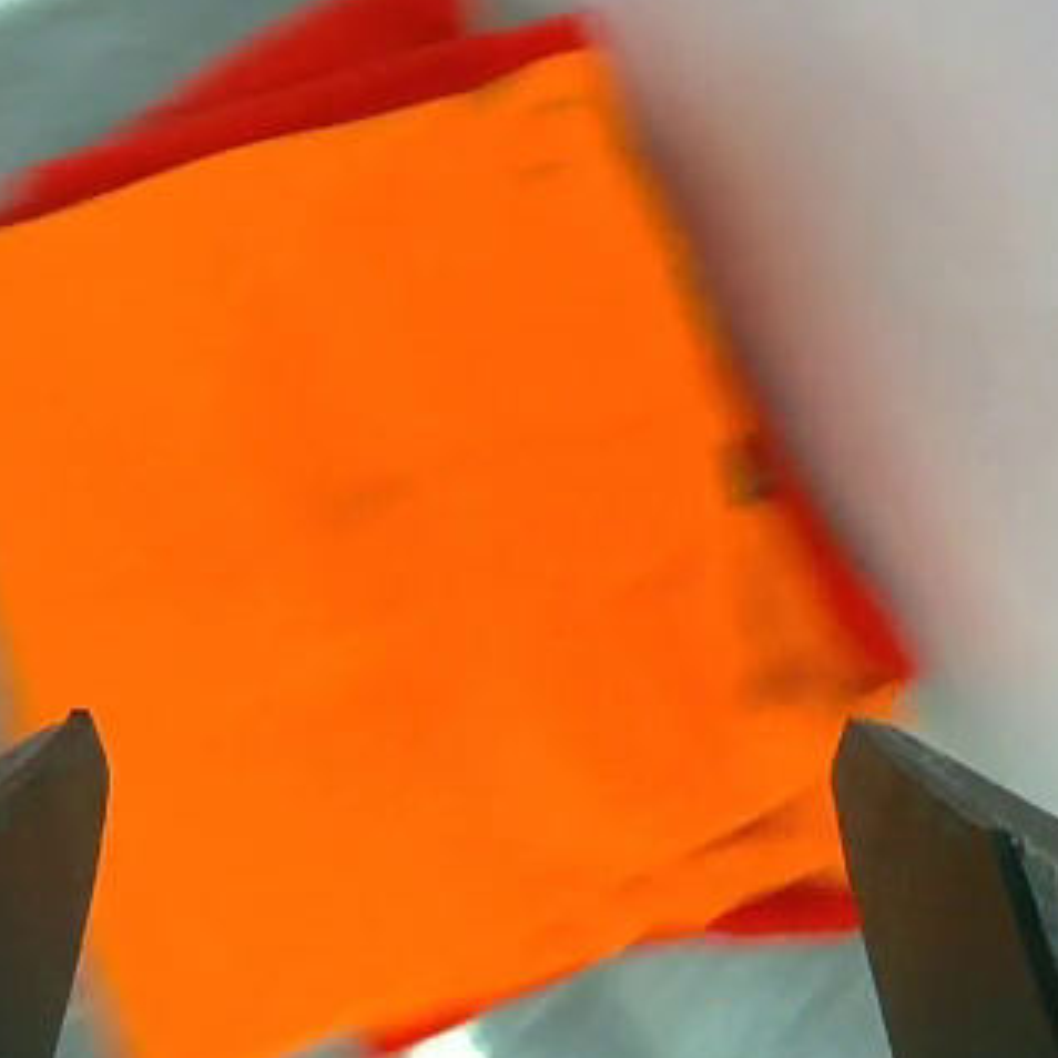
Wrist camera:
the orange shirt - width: 20 centimetres.
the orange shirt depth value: 33 centimetres.
